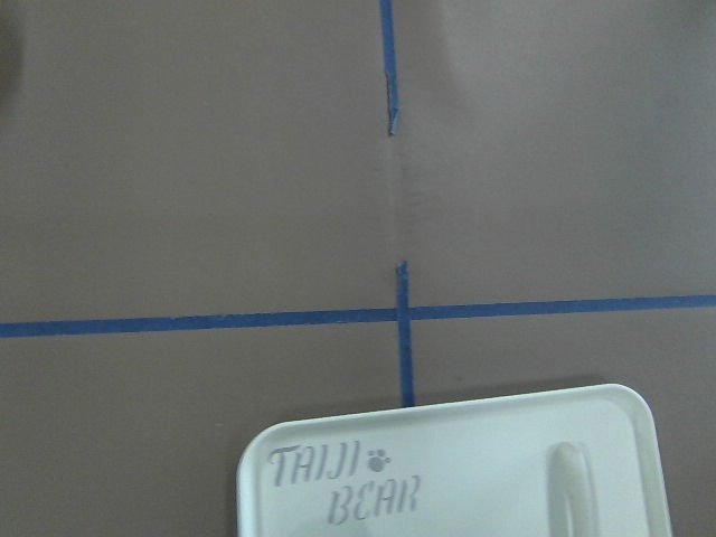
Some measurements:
Give the depth of the spot at pixel <323, 394> relative to the camera. Roughly is fine. 345 millimetres
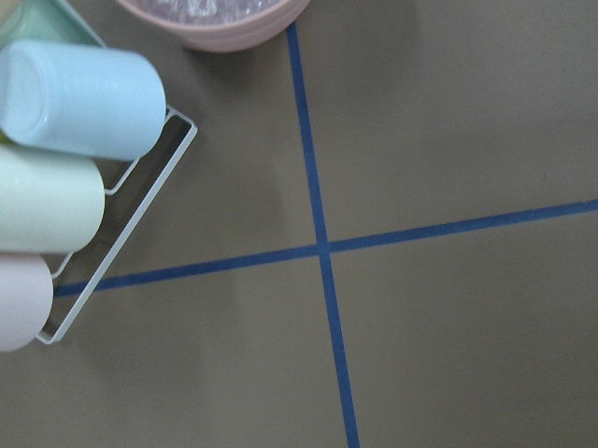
Give the depth of the spot at pixel <141, 291> relative to the camera. Roughly is fine. 403 millimetres
